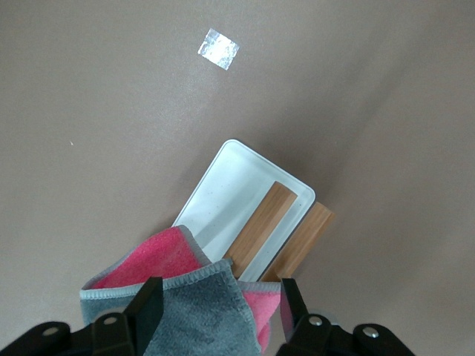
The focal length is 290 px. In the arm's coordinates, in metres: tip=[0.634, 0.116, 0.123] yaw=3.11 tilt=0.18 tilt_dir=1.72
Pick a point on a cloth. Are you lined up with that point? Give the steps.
Cloth: pixel (197, 315)
Where the gripper would land: (221, 289)
Offset right in the picture ≈ -0.015 m
Offset up in the picture ≈ -0.015 m
Picture right, in the arm's axes = (cos(yaw), sin(yaw)) = (cos(3.11), sin(3.11)) = (-1.000, 0.032)
Picture up, in the arm's axes = (-sin(yaw), cos(yaw)) = (-0.032, -1.000)
Move = offset right · picture right + offset up · picture up = -0.015 · (-1.000, 0.032) + (-0.015) · (-0.032, -1.000) = (0.015, 0.015) m
New position = tip + move = (0.634, 0.116) + (0.015, 0.015) = (0.649, 0.131) m
Distance to move = √(0.015² + 0.015²) = 0.021 m
Lined up (within 0.02 m)? 0.021 ≥ 0.02, so no
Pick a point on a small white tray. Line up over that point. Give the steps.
Small white tray: pixel (234, 186)
Where the gripper would land: (221, 289)
Offset right in the picture ≈ 0.010 m
Offset up in the picture ≈ 0.025 m
Picture right, in the arm's axes = (cos(yaw), sin(yaw)) = (cos(3.11), sin(3.11)) = (-1.000, 0.032)
Picture up, in the arm's axes = (-sin(yaw), cos(yaw)) = (-0.032, -1.000)
Move = offset right · picture right + offset up · picture up = 0.010 · (-1.000, 0.032) + 0.025 · (-0.032, -1.000) = (-0.011, -0.025) m
New position = tip + move = (0.634, 0.116) + (-0.011, -0.025) = (0.623, 0.091) m
Distance to move = √((-0.011)² + (-0.025)²) = 0.027 m
Lined up to begin with (within 0.02 m)? 0.027 ≥ 0.02, so no
